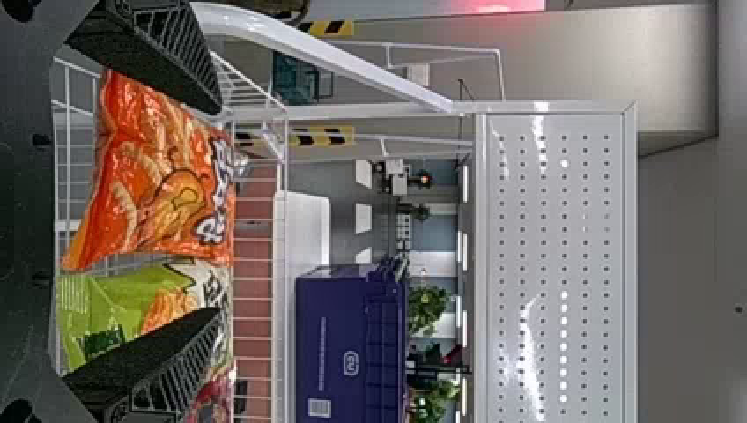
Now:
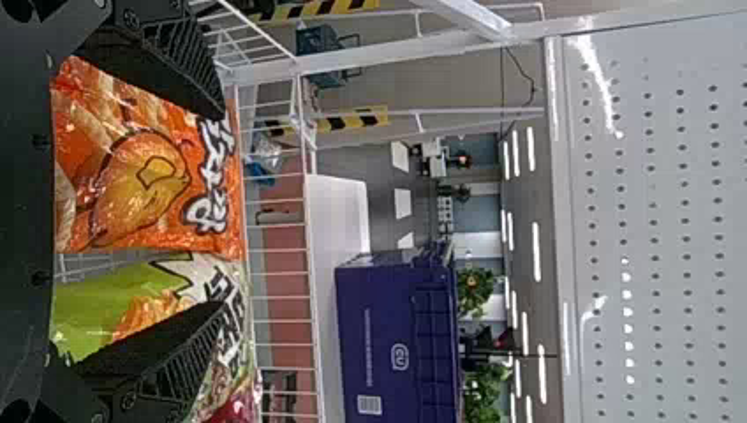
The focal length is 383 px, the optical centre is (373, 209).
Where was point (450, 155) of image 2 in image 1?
[412, 175]
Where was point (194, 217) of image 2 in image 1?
[201, 231]
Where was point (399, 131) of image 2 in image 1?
[363, 152]
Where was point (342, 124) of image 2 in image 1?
[311, 141]
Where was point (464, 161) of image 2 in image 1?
[425, 181]
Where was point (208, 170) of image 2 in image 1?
[217, 196]
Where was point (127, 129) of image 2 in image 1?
[171, 169]
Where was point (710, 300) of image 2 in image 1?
[578, 314]
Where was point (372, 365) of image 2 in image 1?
[325, 370]
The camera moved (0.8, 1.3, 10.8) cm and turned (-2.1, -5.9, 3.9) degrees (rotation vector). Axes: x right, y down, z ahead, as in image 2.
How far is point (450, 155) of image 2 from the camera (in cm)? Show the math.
In image 1: (412, 175)
Lens distortion: small
Without the rotation = (412, 175) rotated by (2.1, 5.9, -3.9) degrees = (450, 156)
Disparity in y = 156 - 155 = 1 px, too small to triangulate
Depth by eye ≈ 876.7 cm
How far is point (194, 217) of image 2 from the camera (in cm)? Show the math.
In image 1: (201, 231)
Lens distortion: small
Without the rotation = (201, 231) rotated by (2.1, 5.9, -3.9) degrees = (248, 226)
Disparity in x = 248 - 194 = 54 px
Pixels from centre = 248 - 373 = -125 px
Depth = (focal length · move right - pixels from centre · move ahead) / disparity = (383 · 0.8 - (-125) · 10.8) / 54 = (306.4 - (-1350)) / 54 = 1656.4 / 54 = 30.7 cm
